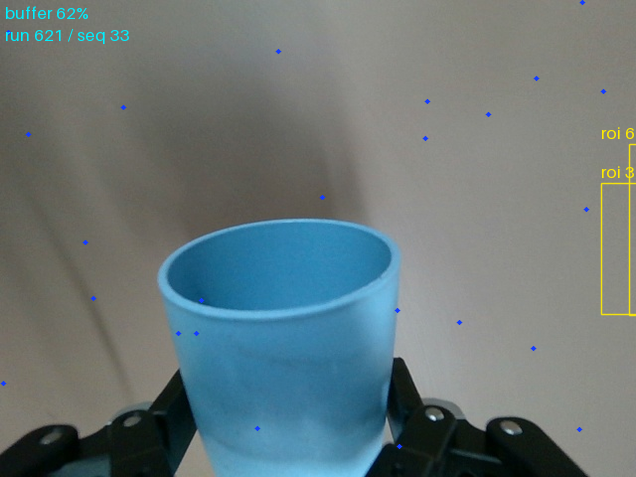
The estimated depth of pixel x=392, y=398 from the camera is 130 mm.
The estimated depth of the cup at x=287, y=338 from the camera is 102 mm.
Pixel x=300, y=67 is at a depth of 218 mm.
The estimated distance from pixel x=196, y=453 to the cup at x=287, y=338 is 194 mm.
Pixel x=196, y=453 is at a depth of 244 mm.
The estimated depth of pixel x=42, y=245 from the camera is 230 mm.
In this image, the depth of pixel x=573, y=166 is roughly 225 mm.
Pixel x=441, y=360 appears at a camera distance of 238 mm.
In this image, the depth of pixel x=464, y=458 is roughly 102 mm.
